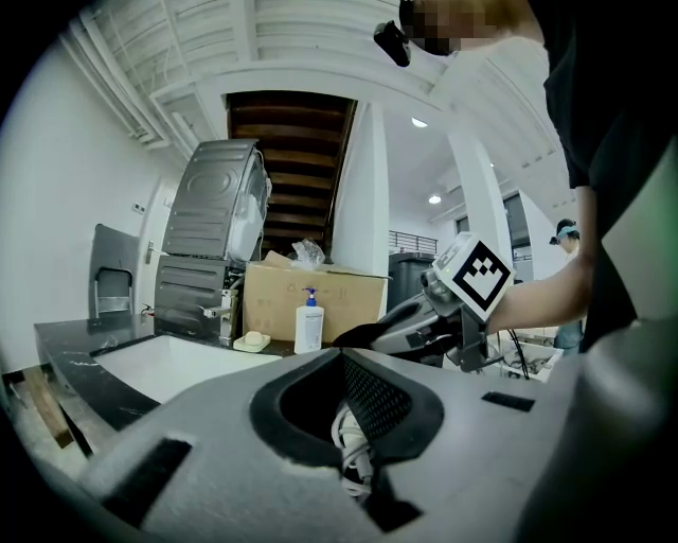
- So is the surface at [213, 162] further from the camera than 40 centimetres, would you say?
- Yep.
